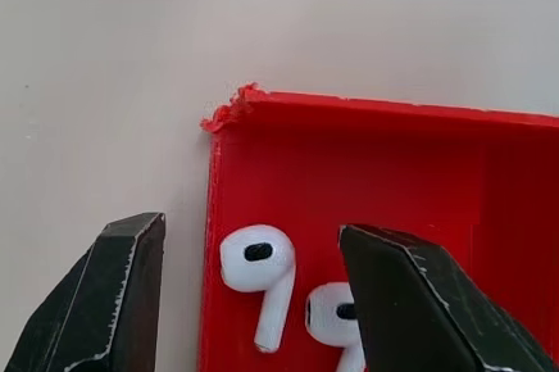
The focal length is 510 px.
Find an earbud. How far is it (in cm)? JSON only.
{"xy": [257, 254], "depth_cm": 11.0}
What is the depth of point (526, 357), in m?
0.062
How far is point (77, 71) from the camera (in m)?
0.118
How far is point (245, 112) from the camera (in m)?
0.103
